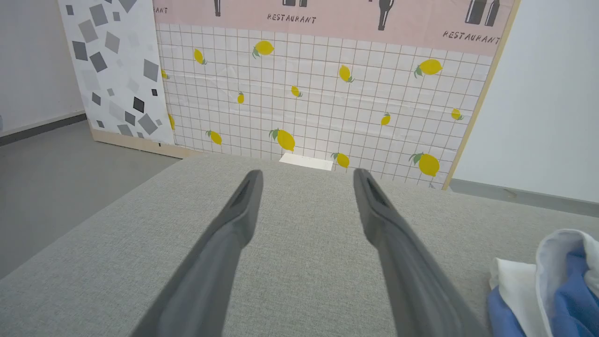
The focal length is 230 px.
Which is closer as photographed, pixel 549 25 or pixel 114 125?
pixel 549 25

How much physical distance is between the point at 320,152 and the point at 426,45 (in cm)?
54.4

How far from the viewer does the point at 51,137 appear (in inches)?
54.44

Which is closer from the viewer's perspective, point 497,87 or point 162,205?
point 162,205

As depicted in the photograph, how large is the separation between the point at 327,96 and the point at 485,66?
53.3 centimetres

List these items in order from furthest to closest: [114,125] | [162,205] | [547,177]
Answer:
1. [114,125]
2. [547,177]
3. [162,205]

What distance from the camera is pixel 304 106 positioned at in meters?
0.94

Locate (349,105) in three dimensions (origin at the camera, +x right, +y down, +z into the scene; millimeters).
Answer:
(202, -213, 894)

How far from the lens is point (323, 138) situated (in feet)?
3.21

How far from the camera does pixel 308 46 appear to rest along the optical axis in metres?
0.84

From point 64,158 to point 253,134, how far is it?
105.2 centimetres

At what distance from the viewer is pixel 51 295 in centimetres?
20.6

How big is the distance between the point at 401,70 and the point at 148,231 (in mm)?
858

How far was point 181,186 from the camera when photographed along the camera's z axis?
389 millimetres

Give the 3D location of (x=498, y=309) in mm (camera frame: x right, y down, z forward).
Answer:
(191, 143, 206)

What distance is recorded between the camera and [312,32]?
2.671ft

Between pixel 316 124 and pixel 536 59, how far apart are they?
34.82 inches

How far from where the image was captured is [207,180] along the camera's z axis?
1.341 ft

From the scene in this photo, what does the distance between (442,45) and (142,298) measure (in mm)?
966

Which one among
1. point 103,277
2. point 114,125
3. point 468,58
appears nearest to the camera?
point 103,277

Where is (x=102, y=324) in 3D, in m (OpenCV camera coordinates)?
(-0.172, 0.145, 0.191)

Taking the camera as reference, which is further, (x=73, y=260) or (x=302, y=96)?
(x=302, y=96)

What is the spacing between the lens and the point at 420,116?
0.85 metres
